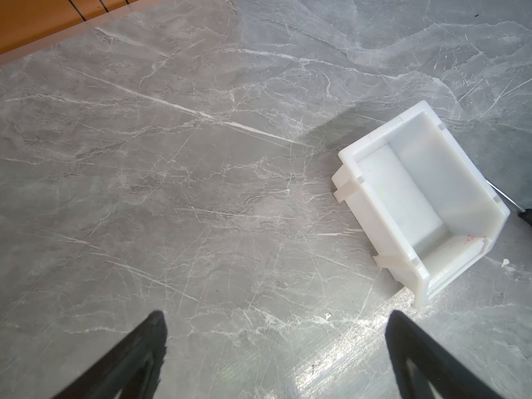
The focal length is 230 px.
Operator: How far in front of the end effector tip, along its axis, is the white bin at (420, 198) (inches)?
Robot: That'd be 8.4 inches.
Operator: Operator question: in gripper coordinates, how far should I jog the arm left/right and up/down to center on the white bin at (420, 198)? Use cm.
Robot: Move the gripper 19.7 centimetres to the right and 5.8 centimetres down.
